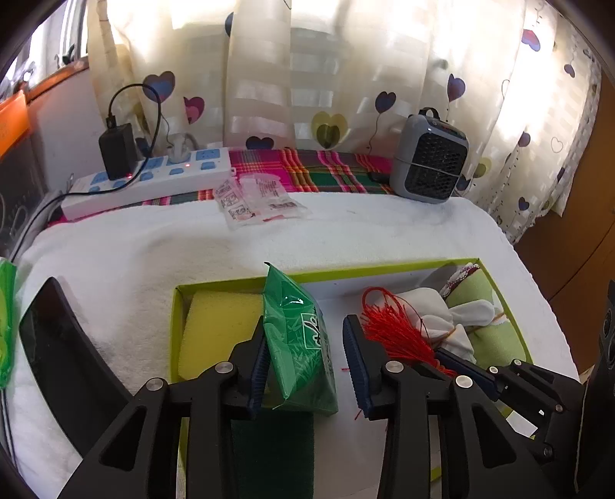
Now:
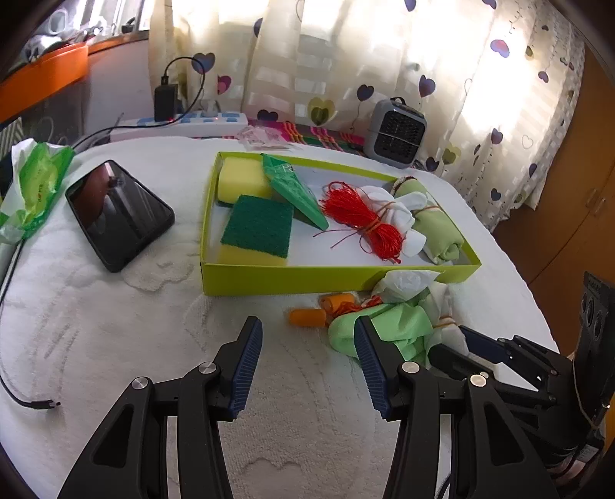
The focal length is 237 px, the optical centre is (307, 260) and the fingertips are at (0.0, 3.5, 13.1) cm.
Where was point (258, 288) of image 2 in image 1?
out of view
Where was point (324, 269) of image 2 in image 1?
out of view
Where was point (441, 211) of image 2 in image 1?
[508, 320]
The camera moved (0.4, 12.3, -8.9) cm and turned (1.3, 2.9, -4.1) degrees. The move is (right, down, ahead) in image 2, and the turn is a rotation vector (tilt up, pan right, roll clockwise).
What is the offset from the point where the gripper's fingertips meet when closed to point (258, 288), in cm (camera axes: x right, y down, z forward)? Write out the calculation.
Match in image 1: out of view, so can't triangulate
Estimated depth ≈ 15.2 cm
Right of the camera = (x - centre x) · depth / focal length = (258 - 307) · 15.2 / 237 = -3.1 cm
Down from the camera = (y - centre y) · depth / focal length = (288 - 260) · 15.2 / 237 = 1.8 cm
From the fingertips = (right, down, depth) - fingertips = (-3.1, 1.8, 15.2) - (0.0, 3.5, 13.1) = (-3.1, -1.7, 2.1) cm
Between the fingers? no
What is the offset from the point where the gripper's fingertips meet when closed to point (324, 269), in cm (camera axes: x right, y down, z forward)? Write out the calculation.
Match in image 1: out of view, so can't triangulate
Estimated depth ≈ 14.8 cm
Right of the camera = (x - centre x) · depth / focal length = (324 - 307) · 14.8 / 237 = 1.1 cm
Down from the camera = (y - centre y) · depth / focal length = (269 - 260) · 14.8 / 237 = 0.6 cm
From the fingertips = (right, down, depth) - fingertips = (1.1, 0.6, 14.8) - (0.0, 3.5, 13.1) = (1.1, -2.9, 1.7) cm
Between the fingers? no
